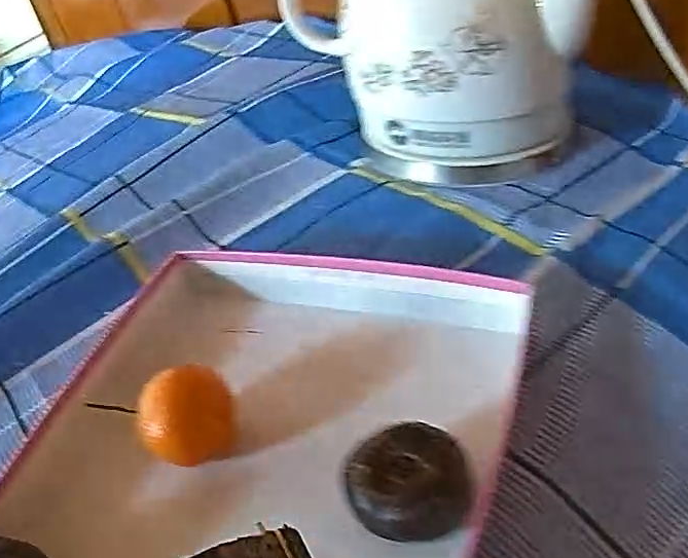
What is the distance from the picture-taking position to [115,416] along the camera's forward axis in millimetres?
282

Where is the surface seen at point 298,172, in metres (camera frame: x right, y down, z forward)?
(-0.030, -0.076, 0.445)

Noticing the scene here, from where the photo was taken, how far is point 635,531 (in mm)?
204

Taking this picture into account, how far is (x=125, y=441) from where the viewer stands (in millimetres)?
270

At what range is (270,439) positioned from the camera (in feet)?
0.85

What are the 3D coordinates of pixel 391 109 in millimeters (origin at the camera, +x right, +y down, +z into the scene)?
(32, -108, 392)

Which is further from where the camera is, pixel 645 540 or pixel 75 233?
pixel 75 233

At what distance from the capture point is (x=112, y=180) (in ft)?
1.54

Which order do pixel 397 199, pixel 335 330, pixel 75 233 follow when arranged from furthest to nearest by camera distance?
pixel 75 233, pixel 397 199, pixel 335 330

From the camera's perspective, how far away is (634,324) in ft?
0.92

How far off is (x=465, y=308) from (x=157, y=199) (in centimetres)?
26.1

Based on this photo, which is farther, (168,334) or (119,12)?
(119,12)

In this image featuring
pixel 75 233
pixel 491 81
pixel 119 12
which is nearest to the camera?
pixel 491 81

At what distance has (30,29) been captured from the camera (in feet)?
12.65

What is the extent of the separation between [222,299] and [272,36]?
513mm

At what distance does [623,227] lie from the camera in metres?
0.34

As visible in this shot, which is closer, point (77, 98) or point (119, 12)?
point (77, 98)

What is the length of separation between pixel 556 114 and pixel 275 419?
0.27 meters

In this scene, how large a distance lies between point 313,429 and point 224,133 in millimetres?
308

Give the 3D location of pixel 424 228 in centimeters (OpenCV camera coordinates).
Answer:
(4.6, -3.0, 36.4)

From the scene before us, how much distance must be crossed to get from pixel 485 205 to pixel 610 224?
74 millimetres

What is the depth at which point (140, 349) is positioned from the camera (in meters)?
0.31

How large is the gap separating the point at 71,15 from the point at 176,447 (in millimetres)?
1360
